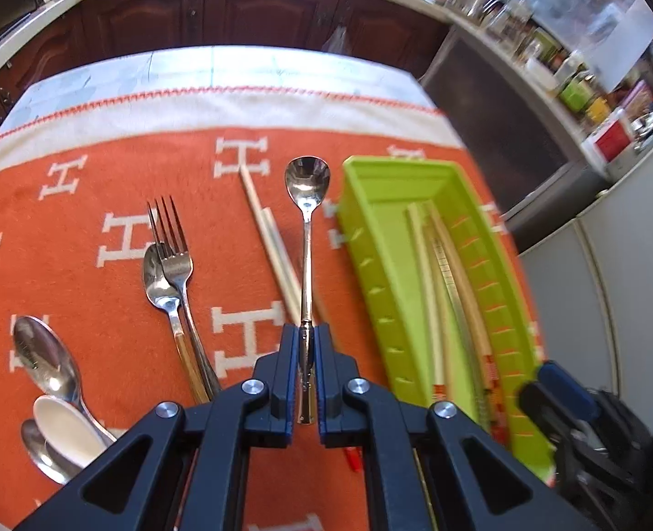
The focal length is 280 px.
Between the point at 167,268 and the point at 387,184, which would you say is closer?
the point at 167,268

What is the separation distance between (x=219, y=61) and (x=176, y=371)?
0.362 metres

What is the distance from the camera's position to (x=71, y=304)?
13.2 cm

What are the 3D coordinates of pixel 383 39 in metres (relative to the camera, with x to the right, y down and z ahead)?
(0.198, -0.709, 0.667)

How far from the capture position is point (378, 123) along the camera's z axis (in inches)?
11.45

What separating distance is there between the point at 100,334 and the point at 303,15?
2.797 ft

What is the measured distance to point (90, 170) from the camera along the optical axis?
0.170 m

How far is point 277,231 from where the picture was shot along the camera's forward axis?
196mm

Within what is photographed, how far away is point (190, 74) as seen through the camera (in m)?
0.251

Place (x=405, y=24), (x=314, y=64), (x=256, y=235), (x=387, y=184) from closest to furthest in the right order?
(x=256, y=235), (x=387, y=184), (x=314, y=64), (x=405, y=24)

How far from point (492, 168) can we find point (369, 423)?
2.520ft

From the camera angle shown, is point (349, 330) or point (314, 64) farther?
point (314, 64)

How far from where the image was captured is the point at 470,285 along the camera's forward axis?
22.6 cm

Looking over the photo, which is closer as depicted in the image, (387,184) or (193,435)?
(193,435)

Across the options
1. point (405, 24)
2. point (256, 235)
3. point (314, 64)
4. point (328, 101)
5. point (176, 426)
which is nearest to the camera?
point (176, 426)

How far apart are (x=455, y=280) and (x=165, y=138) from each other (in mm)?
285

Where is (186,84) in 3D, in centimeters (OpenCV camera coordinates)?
(-15.7, -20.7, 24.3)

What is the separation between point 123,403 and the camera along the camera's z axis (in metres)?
0.124

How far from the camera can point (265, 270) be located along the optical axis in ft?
0.609

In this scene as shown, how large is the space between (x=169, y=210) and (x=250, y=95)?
6.48 inches

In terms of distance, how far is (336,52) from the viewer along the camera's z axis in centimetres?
66.6

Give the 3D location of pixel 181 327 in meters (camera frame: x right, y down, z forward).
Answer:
(-0.086, 0.038, 0.149)

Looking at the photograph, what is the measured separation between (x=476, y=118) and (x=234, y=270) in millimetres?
789
